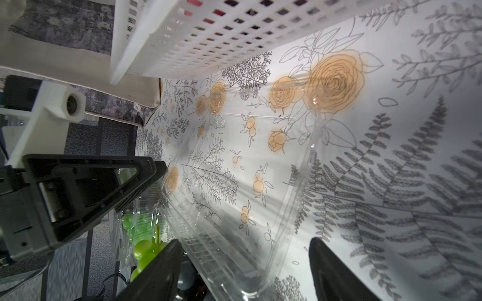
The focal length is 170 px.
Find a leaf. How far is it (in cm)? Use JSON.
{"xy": [372, 63], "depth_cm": 10.2}
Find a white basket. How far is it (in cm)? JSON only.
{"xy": [181, 39], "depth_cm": 11.7}
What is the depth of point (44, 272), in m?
0.494
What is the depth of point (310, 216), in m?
0.123
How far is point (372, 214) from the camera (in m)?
0.097
